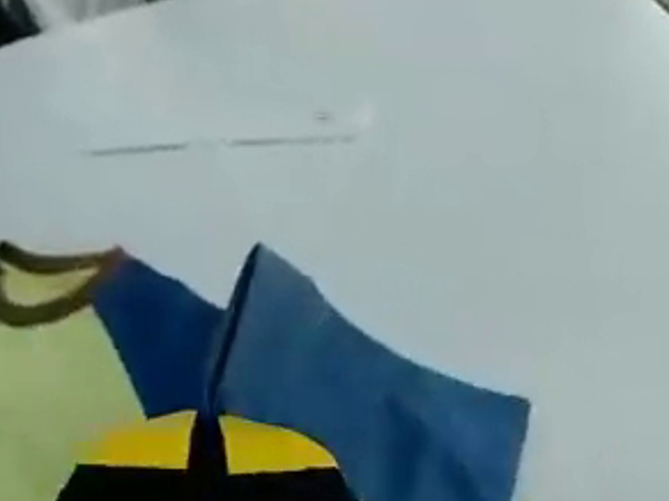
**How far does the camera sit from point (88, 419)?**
The depth is 23.4 cm.

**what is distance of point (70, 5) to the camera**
Close to 238.5 cm.

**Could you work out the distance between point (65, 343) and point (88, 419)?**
They're about 6.7 cm apart.

